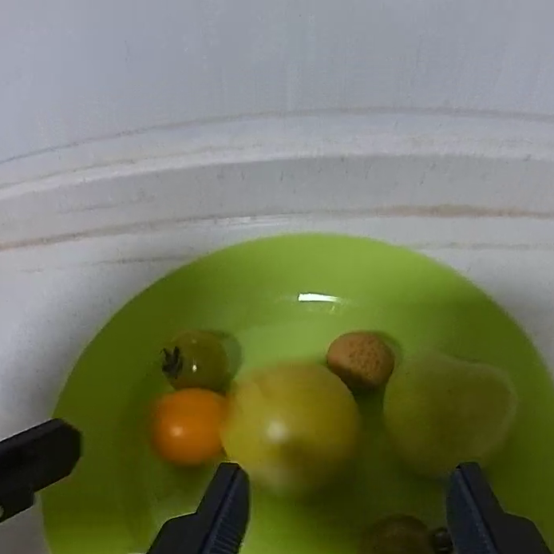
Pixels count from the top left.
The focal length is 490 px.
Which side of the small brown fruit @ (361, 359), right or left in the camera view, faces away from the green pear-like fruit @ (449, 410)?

left

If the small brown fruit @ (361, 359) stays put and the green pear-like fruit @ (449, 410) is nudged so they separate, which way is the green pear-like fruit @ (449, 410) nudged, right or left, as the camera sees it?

right

